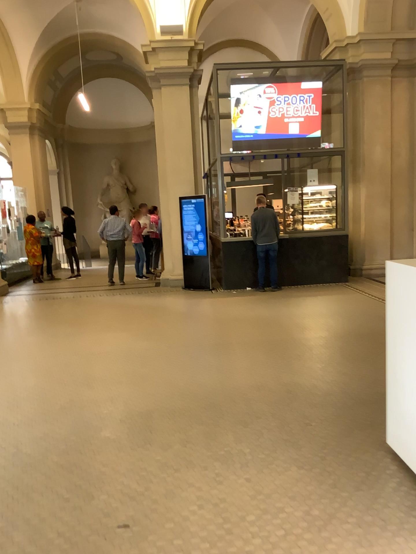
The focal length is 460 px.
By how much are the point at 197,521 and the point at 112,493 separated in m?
0.53

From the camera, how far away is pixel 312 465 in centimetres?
266

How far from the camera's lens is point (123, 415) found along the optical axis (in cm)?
343

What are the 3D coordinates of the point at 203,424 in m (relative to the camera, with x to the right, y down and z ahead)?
(-0.04, 1.04, 3.23)

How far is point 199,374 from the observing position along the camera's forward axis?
166 inches

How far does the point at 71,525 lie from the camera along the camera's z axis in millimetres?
2242

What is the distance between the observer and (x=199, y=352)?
4832 mm

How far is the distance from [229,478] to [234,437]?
47 centimetres

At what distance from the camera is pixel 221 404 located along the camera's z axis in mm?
3543

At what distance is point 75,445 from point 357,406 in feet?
6.57

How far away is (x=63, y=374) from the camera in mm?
4371

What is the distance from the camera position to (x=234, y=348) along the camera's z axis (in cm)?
491

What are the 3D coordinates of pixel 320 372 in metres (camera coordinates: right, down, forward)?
(1.00, 0.86, 4.11)

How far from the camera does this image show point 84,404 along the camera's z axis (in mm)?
3664

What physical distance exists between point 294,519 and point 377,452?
831mm

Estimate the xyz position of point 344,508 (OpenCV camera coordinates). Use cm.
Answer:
(67, 115, 227)
